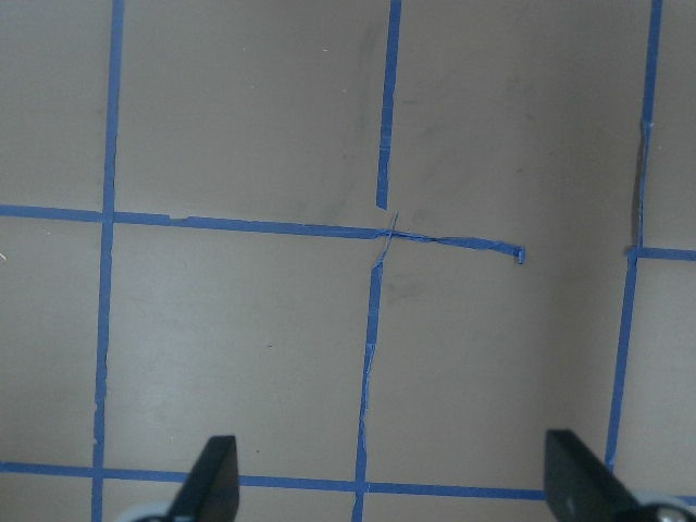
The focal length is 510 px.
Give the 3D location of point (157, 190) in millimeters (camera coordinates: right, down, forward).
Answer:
(-171, -64, 449)

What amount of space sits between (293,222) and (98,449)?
27.7cm

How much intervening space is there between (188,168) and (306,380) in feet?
0.718

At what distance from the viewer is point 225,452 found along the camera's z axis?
13.4 cm

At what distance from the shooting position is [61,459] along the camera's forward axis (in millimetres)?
464

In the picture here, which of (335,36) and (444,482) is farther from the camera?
(444,482)

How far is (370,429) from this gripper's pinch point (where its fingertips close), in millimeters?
326

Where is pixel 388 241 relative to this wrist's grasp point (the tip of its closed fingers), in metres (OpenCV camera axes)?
(0.024, -0.077, 0.298)

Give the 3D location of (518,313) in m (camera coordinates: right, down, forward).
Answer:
(0.156, 0.047, 0.467)

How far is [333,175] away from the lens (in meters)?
0.452

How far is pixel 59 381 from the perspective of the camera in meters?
0.459

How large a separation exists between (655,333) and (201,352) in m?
0.422

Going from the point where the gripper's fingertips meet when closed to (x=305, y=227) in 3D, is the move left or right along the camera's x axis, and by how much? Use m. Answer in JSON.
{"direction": "left", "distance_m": 0.052}

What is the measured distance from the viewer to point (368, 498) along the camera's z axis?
0.476 m

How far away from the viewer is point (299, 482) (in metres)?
0.473

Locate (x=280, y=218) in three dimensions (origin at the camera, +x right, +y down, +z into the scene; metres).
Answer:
(-0.062, -0.041, 0.454)

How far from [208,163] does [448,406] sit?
312 millimetres

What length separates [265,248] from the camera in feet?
1.495

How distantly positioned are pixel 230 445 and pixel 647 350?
459mm

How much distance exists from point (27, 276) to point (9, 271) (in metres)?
0.017

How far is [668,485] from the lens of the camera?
485 mm

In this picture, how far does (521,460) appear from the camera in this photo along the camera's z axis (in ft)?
1.569

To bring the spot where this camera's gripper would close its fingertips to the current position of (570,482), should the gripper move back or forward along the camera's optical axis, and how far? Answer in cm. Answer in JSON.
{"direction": "back", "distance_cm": 3.3}
